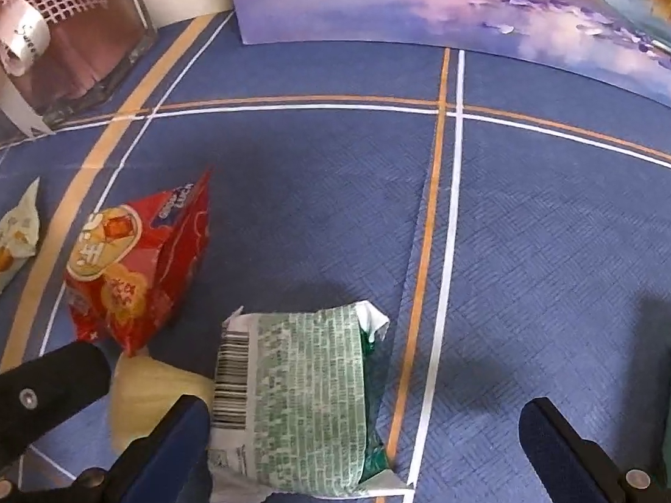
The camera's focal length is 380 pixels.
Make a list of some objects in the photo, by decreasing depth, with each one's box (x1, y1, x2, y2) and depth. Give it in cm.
red snack bag: [65, 173, 209, 356]; 10.6 cm
yellow round object: [109, 353, 215, 452]; 10.5 cm

